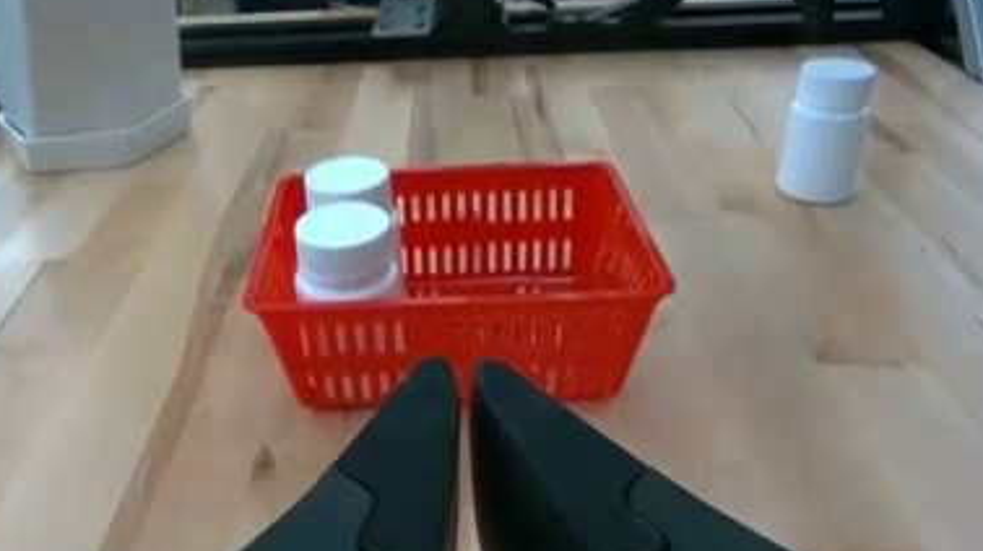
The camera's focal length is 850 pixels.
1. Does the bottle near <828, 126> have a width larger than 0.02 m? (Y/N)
Y
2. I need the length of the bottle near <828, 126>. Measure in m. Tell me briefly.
I'd guess 0.077 m.
